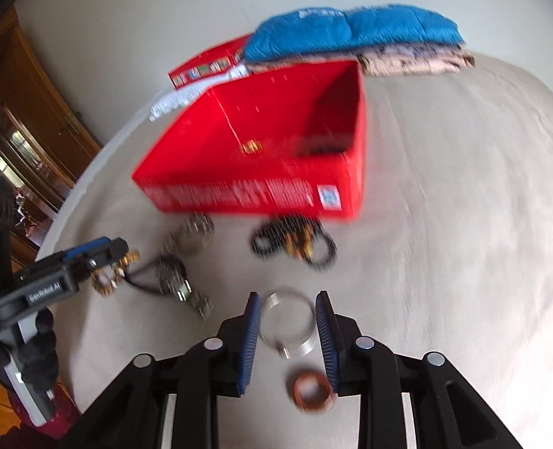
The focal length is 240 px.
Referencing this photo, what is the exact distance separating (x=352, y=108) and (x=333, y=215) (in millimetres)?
198

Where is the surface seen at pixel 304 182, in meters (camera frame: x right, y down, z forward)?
(0.021, -0.031, 0.176)

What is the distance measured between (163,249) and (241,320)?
196 millimetres

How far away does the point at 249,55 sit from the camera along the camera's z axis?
17.39 inches

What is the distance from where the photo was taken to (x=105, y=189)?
0.43m

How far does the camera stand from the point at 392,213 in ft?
0.62

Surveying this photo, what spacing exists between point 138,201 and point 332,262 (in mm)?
309

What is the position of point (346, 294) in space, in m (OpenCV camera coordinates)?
(0.051, 0.051, 0.165)

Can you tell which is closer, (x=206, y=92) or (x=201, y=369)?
(x=201, y=369)

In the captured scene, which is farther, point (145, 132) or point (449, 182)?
point (145, 132)

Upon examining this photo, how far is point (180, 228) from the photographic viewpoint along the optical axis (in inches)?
10.30

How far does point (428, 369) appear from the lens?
53mm

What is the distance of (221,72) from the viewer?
0.53 metres

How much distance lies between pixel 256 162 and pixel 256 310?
0.361 ft

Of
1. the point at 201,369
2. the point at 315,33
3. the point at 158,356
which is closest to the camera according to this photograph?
the point at 201,369

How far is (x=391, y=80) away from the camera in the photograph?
32.7 centimetres

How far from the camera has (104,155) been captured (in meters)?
0.59

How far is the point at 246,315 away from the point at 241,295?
0.313 feet

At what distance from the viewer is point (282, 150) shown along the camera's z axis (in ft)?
0.94

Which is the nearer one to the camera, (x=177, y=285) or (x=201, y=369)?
(x=201, y=369)

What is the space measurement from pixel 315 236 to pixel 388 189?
0.279 ft

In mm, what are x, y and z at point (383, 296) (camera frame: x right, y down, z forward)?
(77, 51, 155)

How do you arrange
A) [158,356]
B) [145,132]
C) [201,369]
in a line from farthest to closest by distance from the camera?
[145,132]
[158,356]
[201,369]
